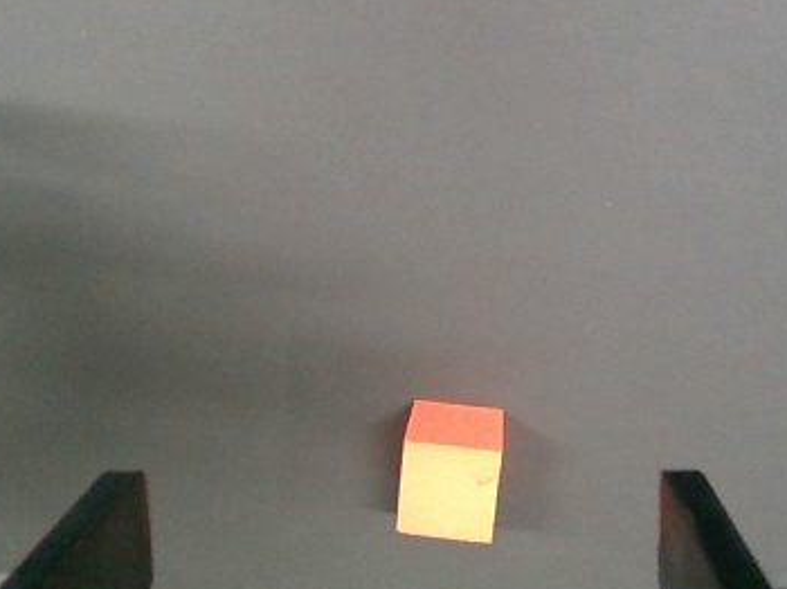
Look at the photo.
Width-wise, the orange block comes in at 2.2 in.
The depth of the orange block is 21.0 in.
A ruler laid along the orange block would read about 3.3 in.
